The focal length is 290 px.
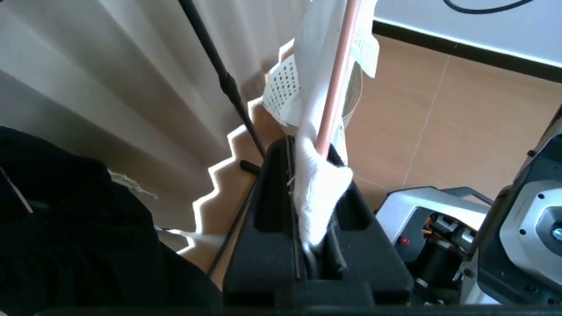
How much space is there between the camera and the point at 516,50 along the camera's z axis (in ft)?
4.231

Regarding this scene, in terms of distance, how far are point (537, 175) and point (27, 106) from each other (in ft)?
2.798

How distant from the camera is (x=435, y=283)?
0.949 metres

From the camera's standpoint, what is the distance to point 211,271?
1264 mm

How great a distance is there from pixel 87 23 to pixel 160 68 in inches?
9.25

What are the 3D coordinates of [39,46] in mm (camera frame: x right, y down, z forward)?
(-404, -191, 470)

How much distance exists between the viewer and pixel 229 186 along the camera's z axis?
4.621 ft

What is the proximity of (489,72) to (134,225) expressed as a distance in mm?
1690

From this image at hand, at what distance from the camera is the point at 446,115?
1.354 m

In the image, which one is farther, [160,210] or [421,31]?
[421,31]

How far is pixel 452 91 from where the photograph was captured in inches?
54.86

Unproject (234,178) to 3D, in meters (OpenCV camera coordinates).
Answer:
(-0.224, 0.098, 1.420)

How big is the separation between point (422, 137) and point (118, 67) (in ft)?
4.154

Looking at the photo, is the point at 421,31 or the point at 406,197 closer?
the point at 406,197

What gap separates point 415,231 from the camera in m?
1.001

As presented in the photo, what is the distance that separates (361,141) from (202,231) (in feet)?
2.893

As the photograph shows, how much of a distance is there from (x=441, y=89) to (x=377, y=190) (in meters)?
0.630

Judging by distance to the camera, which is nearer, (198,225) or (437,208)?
(437,208)

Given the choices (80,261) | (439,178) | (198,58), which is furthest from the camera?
(439,178)

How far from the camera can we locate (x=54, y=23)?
47.3 centimetres

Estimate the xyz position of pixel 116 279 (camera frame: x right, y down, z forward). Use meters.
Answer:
(-0.192, 0.143, 0.331)

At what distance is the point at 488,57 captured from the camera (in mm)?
1373

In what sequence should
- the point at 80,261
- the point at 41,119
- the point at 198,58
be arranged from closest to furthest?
the point at 80,261
the point at 41,119
the point at 198,58
